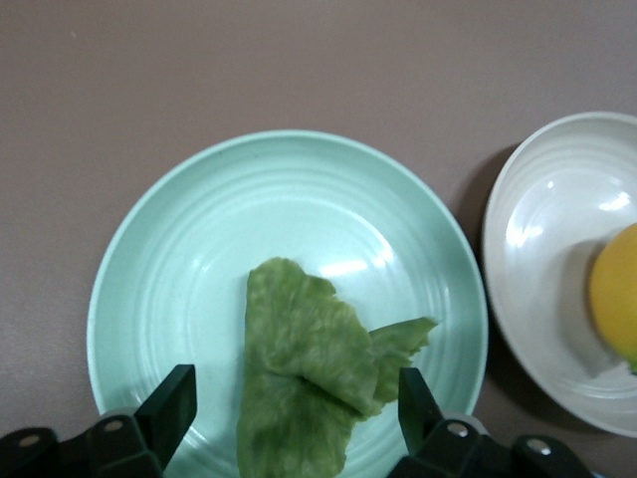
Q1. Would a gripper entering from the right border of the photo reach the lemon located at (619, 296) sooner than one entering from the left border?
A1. yes

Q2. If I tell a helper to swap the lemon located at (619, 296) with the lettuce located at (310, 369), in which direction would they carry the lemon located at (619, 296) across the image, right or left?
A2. left

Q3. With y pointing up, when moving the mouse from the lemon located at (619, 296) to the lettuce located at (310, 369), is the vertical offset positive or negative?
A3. negative

